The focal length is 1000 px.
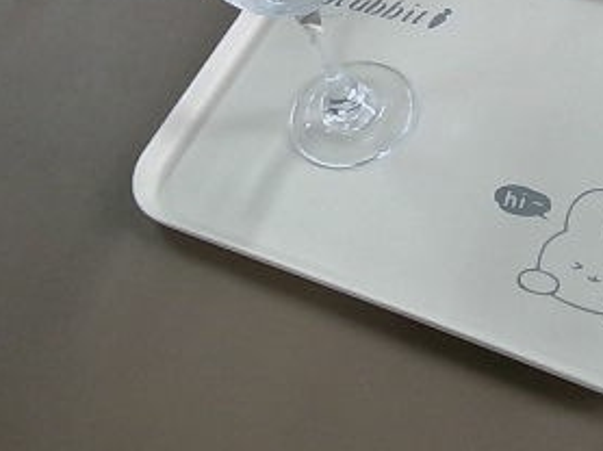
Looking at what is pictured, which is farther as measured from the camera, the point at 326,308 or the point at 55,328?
the point at 55,328

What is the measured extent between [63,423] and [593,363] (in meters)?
0.25

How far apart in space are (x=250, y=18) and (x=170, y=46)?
0.05 meters

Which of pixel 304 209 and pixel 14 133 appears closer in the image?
pixel 304 209

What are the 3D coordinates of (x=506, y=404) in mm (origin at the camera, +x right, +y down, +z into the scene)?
(89, 77, 434)

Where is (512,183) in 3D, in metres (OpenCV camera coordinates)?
(0.104, -0.021, 0.487)

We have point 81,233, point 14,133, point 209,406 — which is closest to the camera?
point 209,406

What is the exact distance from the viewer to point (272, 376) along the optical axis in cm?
47.6

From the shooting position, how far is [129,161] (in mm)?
572

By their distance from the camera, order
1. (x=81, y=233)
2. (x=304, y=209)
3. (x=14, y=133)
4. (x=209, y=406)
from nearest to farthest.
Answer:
(x=209, y=406), (x=304, y=209), (x=81, y=233), (x=14, y=133)

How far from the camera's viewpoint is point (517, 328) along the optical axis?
448 mm

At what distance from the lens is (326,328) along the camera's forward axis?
480mm

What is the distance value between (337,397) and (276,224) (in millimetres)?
101

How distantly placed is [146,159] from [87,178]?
0.134 ft

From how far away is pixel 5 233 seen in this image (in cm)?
57.1

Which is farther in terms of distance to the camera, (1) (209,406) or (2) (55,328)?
(2) (55,328)

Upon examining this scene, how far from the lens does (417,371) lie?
454 millimetres

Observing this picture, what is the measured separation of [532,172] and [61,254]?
25.3 centimetres

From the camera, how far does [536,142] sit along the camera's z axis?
496mm

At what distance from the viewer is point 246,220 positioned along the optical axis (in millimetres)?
524

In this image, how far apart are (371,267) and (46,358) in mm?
171

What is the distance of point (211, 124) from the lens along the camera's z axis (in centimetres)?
56.6

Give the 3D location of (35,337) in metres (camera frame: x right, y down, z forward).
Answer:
(-0.135, 0.056, 0.528)
